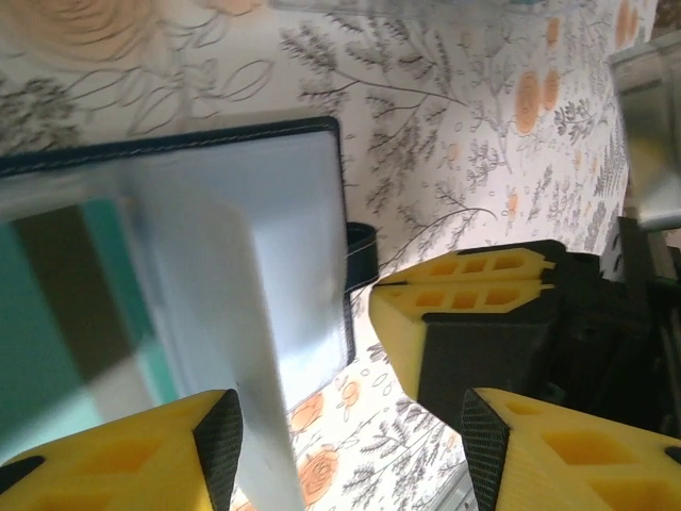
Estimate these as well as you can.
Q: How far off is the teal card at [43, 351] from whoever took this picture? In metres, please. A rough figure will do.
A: About 0.09 metres from the camera.
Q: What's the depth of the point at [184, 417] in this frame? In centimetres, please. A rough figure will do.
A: It's 8 centimetres away.
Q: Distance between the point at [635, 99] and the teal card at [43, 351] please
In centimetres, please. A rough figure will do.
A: ~14 centimetres
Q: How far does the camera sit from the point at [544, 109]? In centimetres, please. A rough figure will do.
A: Somewhere near 29 centimetres.
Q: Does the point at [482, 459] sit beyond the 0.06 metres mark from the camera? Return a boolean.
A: True
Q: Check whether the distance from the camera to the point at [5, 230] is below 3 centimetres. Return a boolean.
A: False
